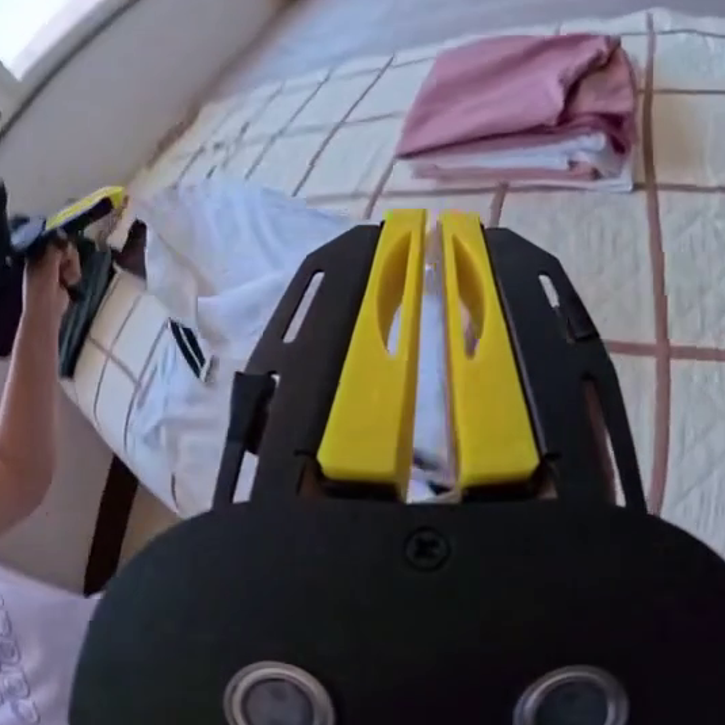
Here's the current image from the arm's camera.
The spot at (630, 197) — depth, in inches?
15 in

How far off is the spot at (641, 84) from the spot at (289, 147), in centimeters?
83 cm

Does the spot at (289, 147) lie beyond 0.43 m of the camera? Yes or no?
Yes

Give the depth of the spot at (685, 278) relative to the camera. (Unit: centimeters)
33 cm

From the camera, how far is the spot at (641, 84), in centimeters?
41 cm

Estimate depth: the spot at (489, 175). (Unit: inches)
20 in

